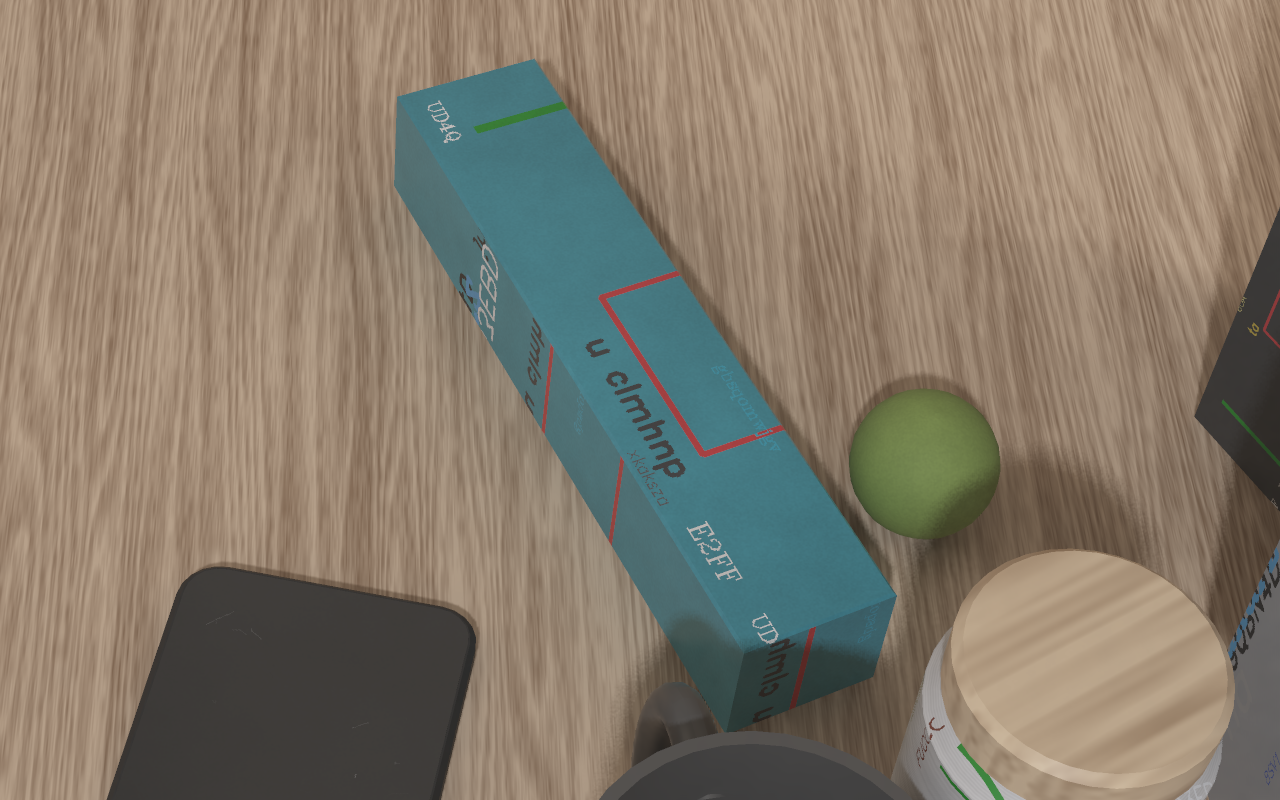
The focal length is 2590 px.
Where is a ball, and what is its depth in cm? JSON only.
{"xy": [924, 463], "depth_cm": 66.4}
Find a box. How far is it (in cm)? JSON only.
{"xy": [641, 398], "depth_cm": 66.6}
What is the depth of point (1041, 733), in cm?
49.0
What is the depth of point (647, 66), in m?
0.801
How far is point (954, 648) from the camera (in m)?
0.503
